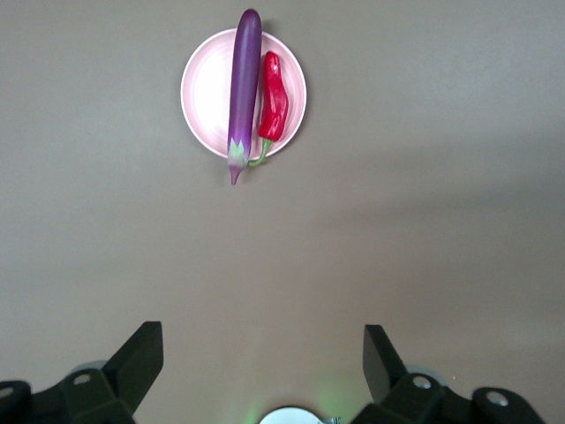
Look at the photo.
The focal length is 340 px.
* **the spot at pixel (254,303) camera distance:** 64.1 centimetres
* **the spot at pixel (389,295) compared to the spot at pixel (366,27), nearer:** The spot at pixel (366,27)
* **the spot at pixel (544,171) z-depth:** 58.0 centimetres
